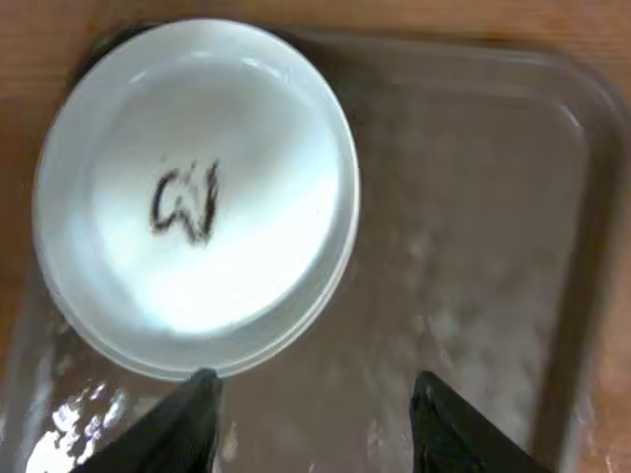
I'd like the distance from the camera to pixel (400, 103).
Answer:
around 8.9 inches
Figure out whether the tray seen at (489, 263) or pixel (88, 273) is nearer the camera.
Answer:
the tray seen at (489, 263)
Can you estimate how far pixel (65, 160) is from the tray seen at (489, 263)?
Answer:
around 9.6 inches
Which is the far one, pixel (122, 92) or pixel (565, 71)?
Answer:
pixel (122, 92)
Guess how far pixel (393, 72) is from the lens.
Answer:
around 9.0 inches
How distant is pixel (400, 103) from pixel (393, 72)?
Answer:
around 0.7 inches
